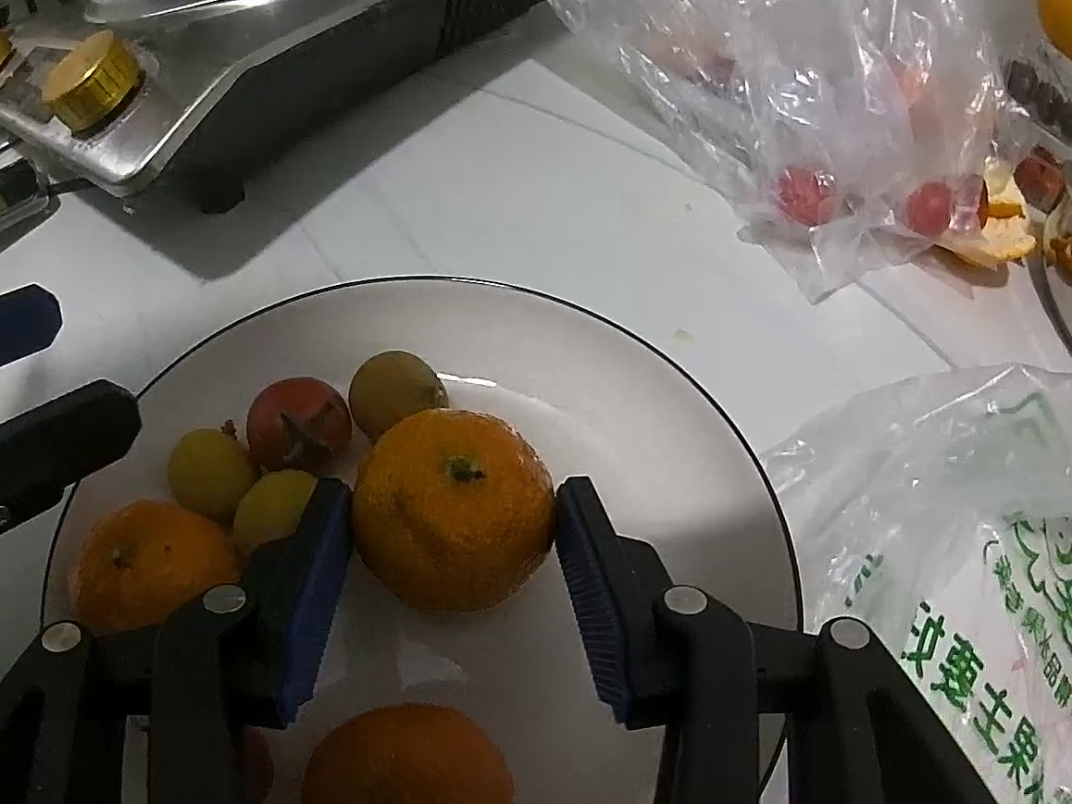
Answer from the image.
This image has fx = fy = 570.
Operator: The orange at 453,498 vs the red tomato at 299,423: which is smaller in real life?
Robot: red tomato
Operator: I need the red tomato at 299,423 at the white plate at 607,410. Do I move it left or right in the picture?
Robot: right
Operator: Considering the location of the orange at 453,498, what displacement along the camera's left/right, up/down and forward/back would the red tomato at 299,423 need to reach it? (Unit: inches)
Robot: 1.5 to the right, 0.4 down, 1.1 back
